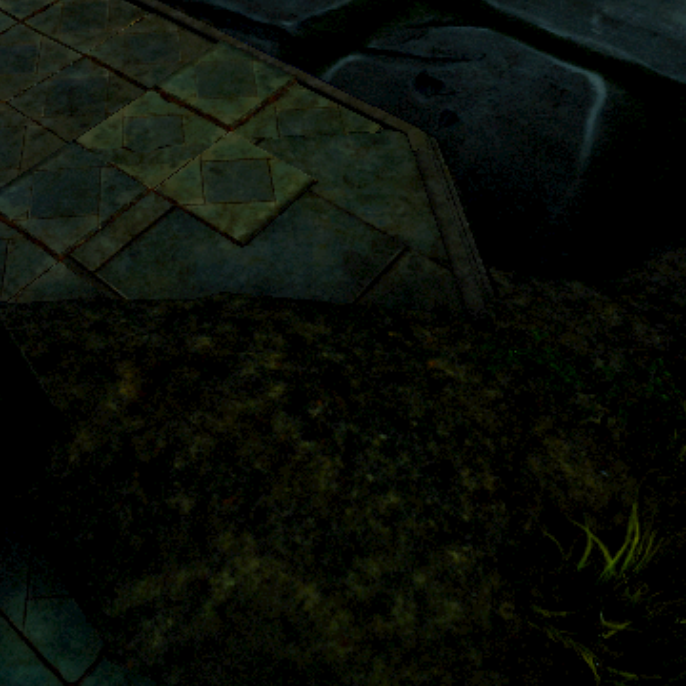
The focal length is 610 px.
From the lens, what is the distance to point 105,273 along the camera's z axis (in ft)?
11.8

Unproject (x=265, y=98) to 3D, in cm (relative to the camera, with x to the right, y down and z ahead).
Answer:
(-61, -182, 465)

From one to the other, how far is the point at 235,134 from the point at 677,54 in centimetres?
420

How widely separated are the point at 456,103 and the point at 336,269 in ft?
7.91

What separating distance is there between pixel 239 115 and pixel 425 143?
136cm

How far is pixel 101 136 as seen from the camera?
4.27 metres

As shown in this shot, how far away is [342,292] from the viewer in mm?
3728

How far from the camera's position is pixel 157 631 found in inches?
91.5

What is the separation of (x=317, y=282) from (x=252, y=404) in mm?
1150

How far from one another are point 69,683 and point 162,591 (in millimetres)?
504

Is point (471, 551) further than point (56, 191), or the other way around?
point (56, 191)

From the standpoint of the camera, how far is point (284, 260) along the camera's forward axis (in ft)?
12.5

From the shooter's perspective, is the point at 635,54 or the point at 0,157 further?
the point at 635,54

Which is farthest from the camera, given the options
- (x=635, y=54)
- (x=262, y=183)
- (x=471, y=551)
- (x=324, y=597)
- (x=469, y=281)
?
(x=635, y=54)

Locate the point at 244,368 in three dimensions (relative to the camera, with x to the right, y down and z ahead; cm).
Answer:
(-50, 13, 300)

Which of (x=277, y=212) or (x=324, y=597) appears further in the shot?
(x=277, y=212)

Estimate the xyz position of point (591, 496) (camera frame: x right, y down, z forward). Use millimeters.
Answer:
(1120, 719, 2978)

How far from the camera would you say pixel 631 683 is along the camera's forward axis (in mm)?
2535

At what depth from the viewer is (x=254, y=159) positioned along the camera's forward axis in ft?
14.0

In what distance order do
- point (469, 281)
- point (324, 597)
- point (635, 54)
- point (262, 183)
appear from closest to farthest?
point (324, 597), point (469, 281), point (262, 183), point (635, 54)

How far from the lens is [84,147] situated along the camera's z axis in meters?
4.19

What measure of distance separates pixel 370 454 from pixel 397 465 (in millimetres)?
129

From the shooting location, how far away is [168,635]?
7.62ft
